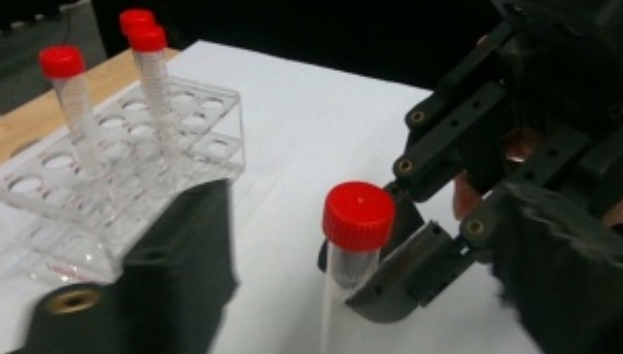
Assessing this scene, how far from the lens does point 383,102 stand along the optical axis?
1.566 ft

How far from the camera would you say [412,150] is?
170 millimetres

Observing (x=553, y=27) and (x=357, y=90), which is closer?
(x=553, y=27)

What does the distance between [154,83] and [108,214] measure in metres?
0.103

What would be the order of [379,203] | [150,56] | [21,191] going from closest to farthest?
[379,203], [21,191], [150,56]

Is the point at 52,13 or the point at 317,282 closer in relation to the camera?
the point at 317,282

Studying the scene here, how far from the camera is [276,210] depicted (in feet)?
1.139

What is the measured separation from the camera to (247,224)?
333 mm

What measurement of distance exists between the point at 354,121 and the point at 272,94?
3.92 inches

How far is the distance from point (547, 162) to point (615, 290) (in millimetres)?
84

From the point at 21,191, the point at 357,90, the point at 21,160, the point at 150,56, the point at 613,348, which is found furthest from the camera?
the point at 357,90

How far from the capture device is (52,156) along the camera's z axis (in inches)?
11.00

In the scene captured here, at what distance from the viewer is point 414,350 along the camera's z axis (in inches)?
10.02

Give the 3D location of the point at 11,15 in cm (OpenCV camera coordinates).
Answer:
(-136.8, -73.5, 210.8)

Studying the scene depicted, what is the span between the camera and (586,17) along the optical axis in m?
0.123

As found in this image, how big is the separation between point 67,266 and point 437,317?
228 millimetres

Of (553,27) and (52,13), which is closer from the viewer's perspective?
(553,27)

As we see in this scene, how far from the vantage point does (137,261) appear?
0.244ft

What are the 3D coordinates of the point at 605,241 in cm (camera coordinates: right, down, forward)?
(4.8, 1.0, 7.1)

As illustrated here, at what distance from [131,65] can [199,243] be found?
1.831ft

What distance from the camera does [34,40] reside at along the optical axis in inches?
81.92

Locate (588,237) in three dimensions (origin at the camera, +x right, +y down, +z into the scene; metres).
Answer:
(0.046, 0.010, 0.073)

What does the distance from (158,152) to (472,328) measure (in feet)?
0.729
